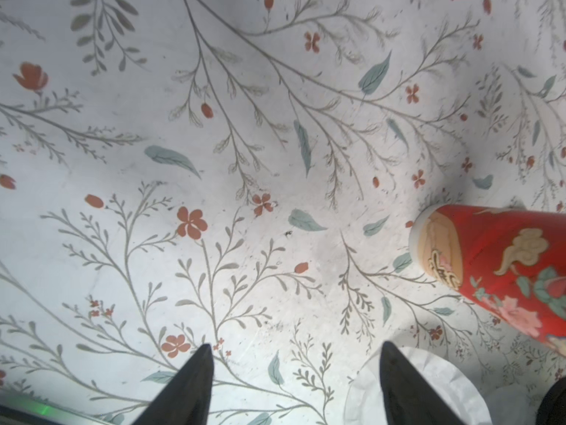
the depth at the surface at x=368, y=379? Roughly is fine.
0.22 m.
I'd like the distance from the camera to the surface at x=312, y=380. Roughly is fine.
0.20 m.
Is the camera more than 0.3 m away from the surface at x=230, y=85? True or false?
False.
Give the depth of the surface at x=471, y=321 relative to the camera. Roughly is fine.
0.25 m.
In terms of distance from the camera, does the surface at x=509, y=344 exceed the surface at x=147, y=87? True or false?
True.
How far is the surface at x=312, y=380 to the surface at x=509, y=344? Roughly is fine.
0.25 m.
